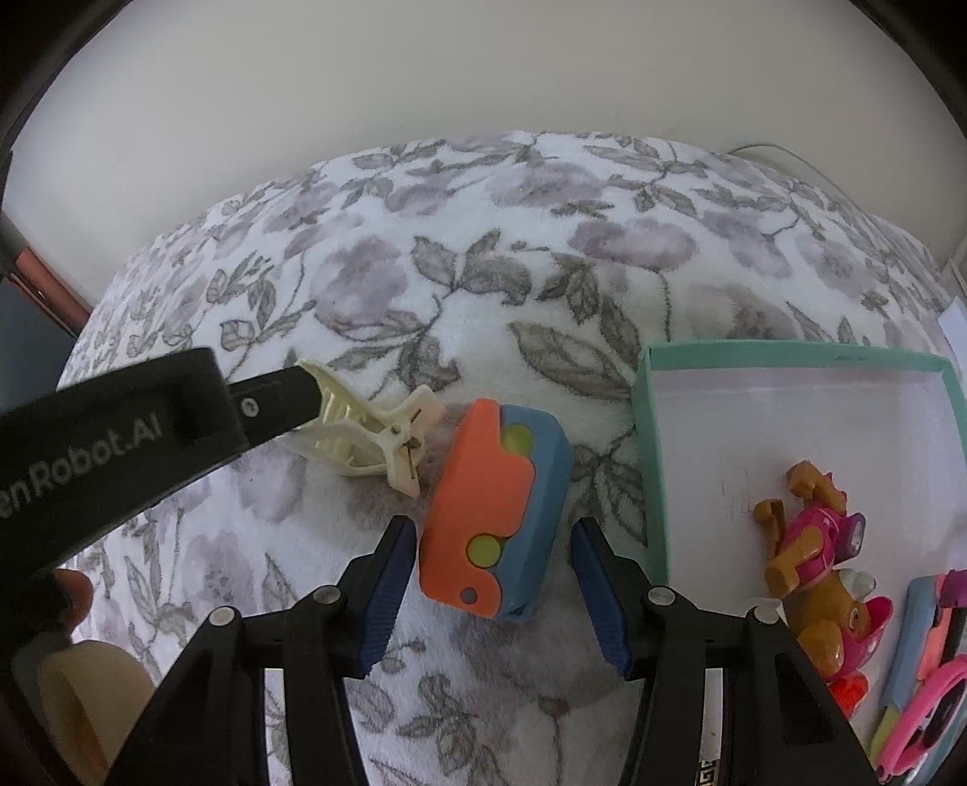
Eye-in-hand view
quick one: x, y, z of the block toy from the camera in metres? axes x right, y down, z forward.
0.001, 0.028, 0.114
